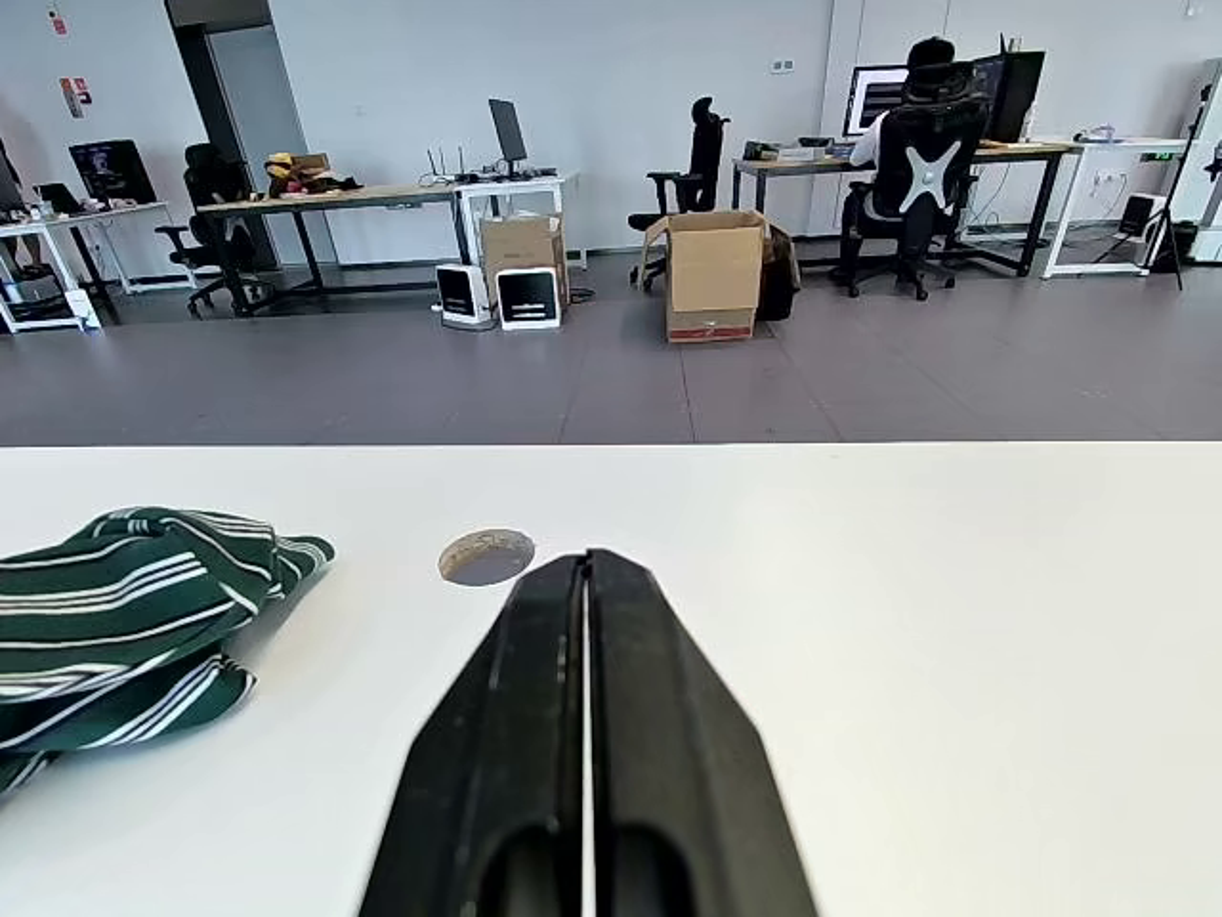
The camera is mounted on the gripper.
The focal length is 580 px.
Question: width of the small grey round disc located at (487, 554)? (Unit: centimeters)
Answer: Around 6.1 cm, I'd say.

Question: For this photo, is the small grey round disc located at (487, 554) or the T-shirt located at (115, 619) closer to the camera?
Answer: The T-shirt is nearer.

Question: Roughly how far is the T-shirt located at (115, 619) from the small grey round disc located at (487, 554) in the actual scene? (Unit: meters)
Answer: Approximately 0.185 m.

